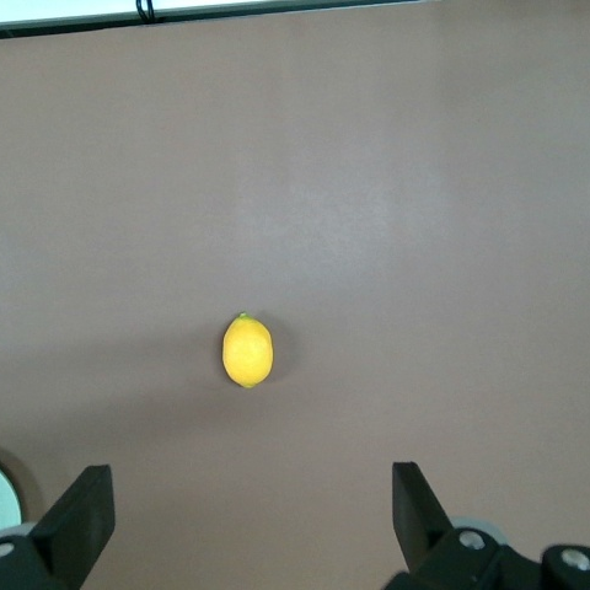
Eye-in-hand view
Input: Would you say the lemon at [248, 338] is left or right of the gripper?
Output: Pretty sure it's left.
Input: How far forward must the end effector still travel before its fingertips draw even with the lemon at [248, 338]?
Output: I'd say 40.5 cm.
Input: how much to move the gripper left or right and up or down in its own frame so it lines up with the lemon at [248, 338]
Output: You'd move 2.9 cm left and 3.7 cm down.
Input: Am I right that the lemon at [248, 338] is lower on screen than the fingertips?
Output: No.
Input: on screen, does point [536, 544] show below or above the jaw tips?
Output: Point [536, 544] appears below the jaw tips in the photo.
